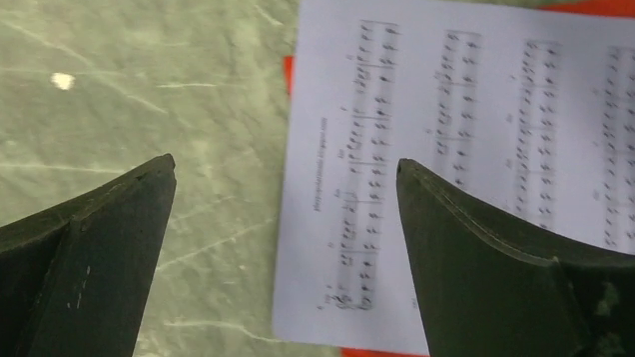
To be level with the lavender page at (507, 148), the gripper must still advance 7.2 centimeters.
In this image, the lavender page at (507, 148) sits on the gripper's right.
